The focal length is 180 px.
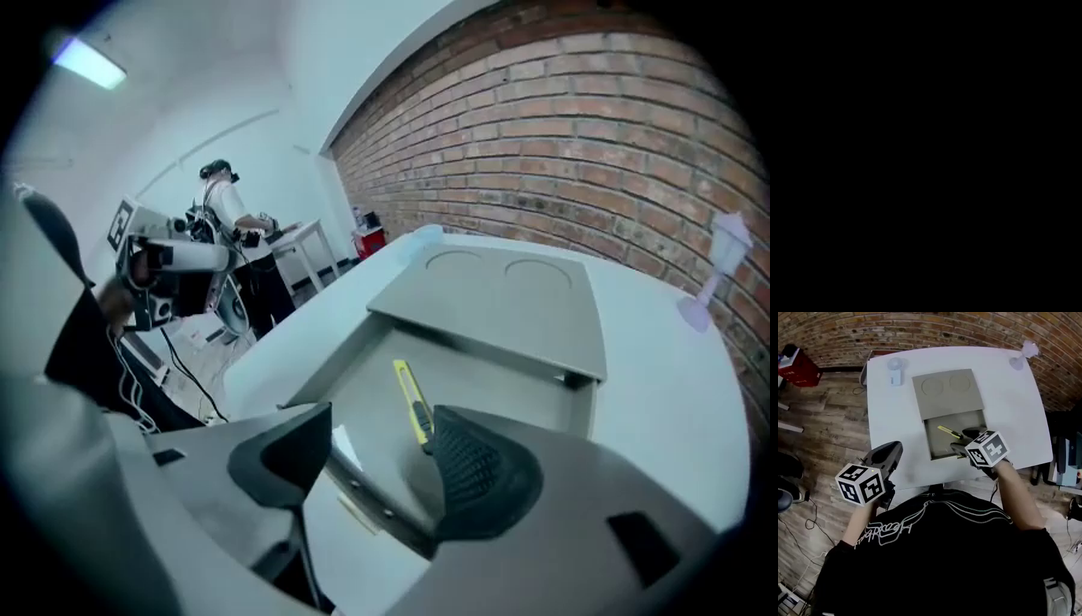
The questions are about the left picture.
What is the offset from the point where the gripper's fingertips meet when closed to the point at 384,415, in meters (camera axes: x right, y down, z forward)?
(0.005, 0.041, 0.047)

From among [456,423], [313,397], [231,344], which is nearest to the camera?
[456,423]

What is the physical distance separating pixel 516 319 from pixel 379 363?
0.472 feet

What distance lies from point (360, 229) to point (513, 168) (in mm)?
1411

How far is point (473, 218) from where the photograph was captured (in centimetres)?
68.1

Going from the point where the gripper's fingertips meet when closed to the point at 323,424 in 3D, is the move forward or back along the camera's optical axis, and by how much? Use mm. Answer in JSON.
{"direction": "back", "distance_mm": 27}

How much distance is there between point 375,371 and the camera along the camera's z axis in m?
0.193

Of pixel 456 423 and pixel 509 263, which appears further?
pixel 509 263

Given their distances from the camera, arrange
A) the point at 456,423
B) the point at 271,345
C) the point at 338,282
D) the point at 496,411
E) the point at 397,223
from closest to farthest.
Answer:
the point at 456,423
the point at 496,411
the point at 271,345
the point at 338,282
the point at 397,223

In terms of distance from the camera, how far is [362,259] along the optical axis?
1.884 metres

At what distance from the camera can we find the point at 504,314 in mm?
144

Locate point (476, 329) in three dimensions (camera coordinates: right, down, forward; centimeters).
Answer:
(7.5, 1.3, 14.2)

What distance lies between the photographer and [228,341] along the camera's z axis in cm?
184.2

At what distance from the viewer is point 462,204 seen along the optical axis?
0.692m

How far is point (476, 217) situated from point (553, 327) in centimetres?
72.6

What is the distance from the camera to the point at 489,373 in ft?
0.496

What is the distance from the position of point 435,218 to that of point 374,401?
3.222 feet

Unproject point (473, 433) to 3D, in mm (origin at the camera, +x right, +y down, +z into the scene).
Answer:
(35, 48, 61)

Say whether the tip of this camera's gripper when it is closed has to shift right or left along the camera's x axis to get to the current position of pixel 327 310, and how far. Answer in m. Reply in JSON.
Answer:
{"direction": "left", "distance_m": 0.100}

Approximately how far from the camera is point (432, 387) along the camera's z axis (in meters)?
0.160

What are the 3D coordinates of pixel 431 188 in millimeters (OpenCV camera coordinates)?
(226, -626, 791)

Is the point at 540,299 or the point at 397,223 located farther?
the point at 397,223

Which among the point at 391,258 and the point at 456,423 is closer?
the point at 456,423

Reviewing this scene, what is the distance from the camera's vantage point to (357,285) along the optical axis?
0.359 meters

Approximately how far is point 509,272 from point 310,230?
164.6cm

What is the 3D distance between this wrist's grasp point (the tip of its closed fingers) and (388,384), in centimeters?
7.3
